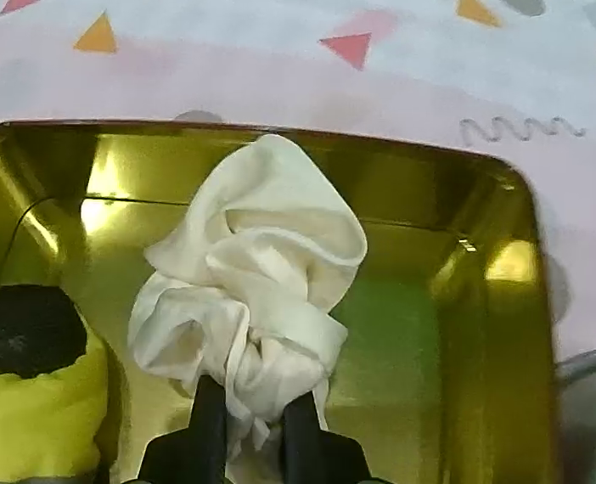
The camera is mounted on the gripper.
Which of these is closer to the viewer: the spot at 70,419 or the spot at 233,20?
spot at 70,419
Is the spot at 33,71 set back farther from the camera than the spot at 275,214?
yes
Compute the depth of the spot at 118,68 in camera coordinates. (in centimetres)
22
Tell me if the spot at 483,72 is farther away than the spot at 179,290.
yes
